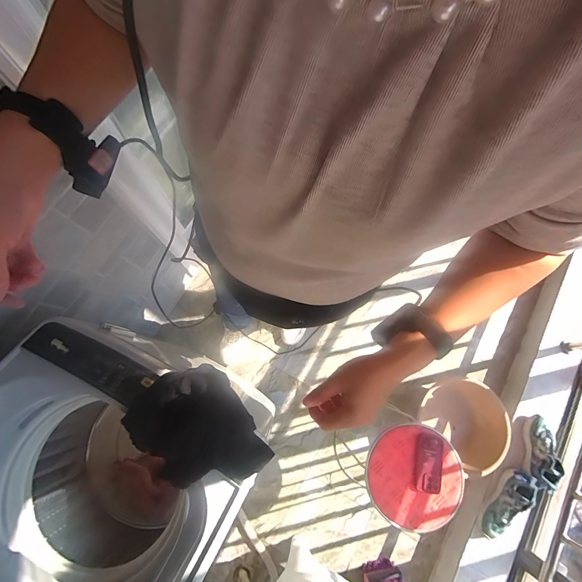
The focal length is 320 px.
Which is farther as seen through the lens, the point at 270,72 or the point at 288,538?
the point at 288,538

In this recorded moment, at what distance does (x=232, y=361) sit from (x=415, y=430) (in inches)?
29.54

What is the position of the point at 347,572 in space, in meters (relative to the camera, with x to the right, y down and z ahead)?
(0.200, 1.004, 1.137)

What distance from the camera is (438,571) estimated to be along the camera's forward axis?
44.48 inches

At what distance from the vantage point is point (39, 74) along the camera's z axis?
0.31m

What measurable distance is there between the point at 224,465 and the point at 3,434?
419 millimetres

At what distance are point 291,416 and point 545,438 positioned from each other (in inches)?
36.13

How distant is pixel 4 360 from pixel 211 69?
0.65m

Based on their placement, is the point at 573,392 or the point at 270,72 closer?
the point at 270,72

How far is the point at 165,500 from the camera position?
34.93 inches

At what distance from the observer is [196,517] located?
1.720 feet

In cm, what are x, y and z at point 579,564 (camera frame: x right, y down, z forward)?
(91.8, 87.3, 101.7)

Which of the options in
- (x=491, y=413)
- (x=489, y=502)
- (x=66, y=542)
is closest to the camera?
(x=66, y=542)

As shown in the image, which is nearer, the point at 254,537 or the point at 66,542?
the point at 66,542

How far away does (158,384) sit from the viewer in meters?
0.57

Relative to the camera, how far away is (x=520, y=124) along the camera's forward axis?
160 millimetres

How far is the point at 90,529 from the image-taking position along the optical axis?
76.3 cm

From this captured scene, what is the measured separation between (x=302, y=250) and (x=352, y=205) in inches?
2.86

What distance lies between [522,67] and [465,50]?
0.03 m

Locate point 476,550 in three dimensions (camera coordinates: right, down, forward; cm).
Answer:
(66.5, 93.1, 114.5)

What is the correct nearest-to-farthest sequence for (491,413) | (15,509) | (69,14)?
(69,14)
(15,509)
(491,413)

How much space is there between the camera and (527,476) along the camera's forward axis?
43.16 inches

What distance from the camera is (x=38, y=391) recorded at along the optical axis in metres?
0.59
